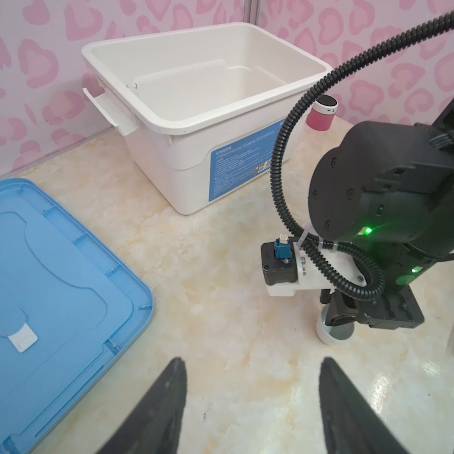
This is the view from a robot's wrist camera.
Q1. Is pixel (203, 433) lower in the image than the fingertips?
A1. yes

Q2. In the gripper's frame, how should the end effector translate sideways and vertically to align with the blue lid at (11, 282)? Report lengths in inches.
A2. 11.7 inches to the left / 4.5 inches down

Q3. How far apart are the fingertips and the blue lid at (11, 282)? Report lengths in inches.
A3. 14.7 inches

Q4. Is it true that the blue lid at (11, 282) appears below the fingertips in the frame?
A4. no

